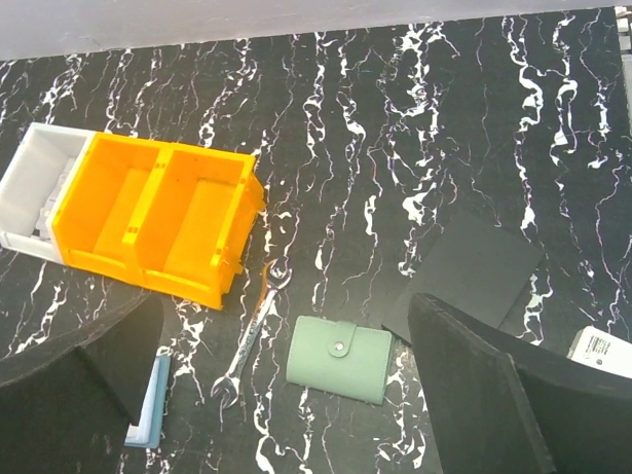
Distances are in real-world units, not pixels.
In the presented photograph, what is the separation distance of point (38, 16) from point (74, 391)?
0.85 meters

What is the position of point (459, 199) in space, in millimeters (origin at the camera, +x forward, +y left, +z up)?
(540, -170, 44)

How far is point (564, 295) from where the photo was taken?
48.0cm

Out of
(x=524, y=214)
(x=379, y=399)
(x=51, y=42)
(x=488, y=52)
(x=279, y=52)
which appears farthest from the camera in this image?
(x=51, y=42)

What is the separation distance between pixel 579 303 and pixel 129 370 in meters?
0.48

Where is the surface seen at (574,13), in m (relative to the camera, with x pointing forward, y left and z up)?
(0.606, -0.339, 0.293)

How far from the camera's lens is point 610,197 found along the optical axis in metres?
0.51

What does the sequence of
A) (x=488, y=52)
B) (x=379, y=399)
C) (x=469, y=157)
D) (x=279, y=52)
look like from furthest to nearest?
(x=279, y=52) > (x=488, y=52) > (x=469, y=157) > (x=379, y=399)

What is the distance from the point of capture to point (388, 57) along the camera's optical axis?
0.64m

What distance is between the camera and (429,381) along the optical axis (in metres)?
0.13

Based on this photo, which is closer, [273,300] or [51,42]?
[273,300]

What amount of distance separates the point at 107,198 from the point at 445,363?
610 mm

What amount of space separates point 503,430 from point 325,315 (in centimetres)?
43.7

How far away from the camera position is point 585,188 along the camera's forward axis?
0.52 m

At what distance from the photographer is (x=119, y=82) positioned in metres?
0.73

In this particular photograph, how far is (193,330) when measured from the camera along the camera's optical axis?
0.54m

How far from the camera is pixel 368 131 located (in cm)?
60.0

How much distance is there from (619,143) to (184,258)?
540 mm

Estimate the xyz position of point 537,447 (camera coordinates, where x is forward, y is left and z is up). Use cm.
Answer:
(7.5, -3.7, -3.5)

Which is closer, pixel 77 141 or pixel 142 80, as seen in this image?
pixel 77 141

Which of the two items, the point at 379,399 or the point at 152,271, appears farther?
the point at 152,271

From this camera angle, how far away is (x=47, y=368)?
8.0 centimetres

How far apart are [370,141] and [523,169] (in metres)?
0.19
